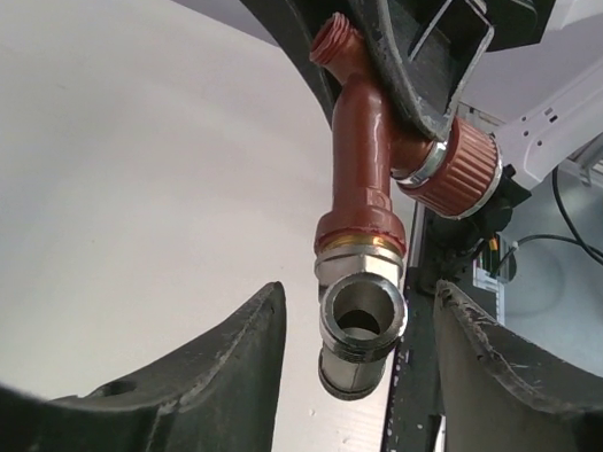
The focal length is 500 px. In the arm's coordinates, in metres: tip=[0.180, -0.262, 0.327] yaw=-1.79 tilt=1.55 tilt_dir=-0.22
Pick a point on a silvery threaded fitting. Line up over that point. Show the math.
Silvery threaded fitting: at (361, 304)
Where the gripper would land: (360, 293)
Error right in the picture ≈ -0.005 m
Error up in the picture ≈ -0.013 m
Picture right, in the arm's axes = (cos(yaw), sin(yaw)) = (cos(-1.79), sin(-1.79)) = (-0.217, -0.976)
Picture up, in the arm's axes = (-sin(yaw), cos(yaw)) = (0.976, -0.217)
Move = error right × picture right + error up × picture up = -0.005 × (-0.217, -0.976) + (-0.013) × (0.976, -0.217) = (-0.012, 0.008) m
Goal = tip + move = (0.180, -0.262) + (-0.012, 0.008) = (0.168, -0.254) m
Distance to move = √((-0.012)² + 0.008²) = 0.014 m
Lined up before the move (within 0.02 m)? 0.014 < 0.02, so yes
